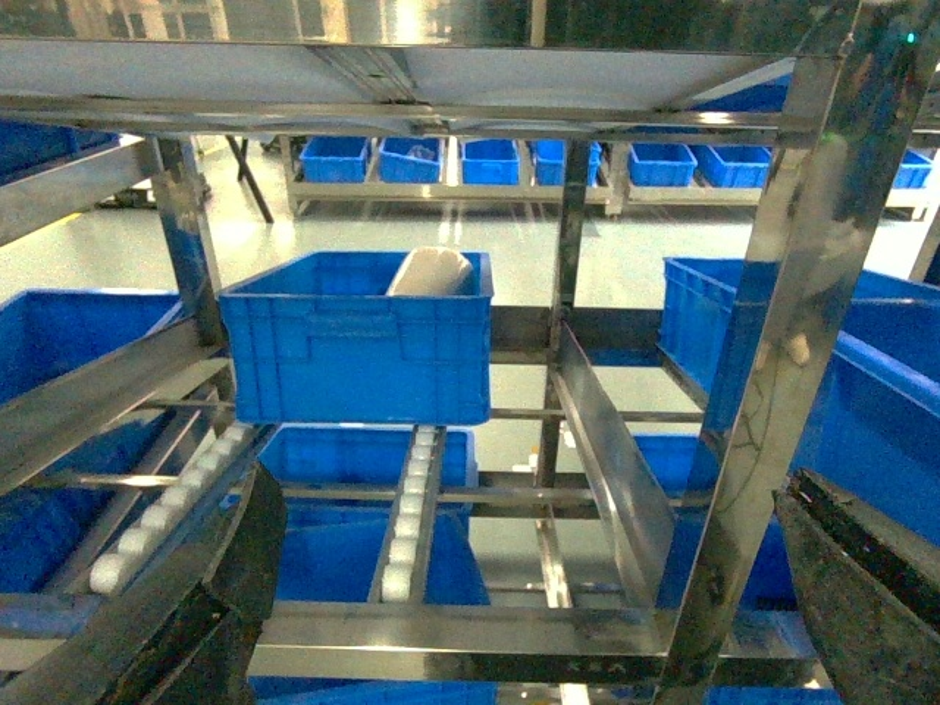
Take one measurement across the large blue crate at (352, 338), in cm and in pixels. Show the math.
Physical size ≈ 30.7 cm
Opposite edges: (231, 338), (489, 338)
Apparent size = 489 − 231 = 258 px
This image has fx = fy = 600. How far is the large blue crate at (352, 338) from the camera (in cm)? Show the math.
Depth = focal length × physical size ÷ apparent size = 600 × 30.7 ÷ 258 = 71.4 cm
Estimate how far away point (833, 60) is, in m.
0.233
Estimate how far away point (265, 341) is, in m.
0.700
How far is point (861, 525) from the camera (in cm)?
8.1
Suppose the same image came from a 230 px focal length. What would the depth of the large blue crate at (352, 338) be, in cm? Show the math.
Depth = focal length × physical size ÷ apparent size = 230 × 30.7 ÷ 258 = 27.4 cm
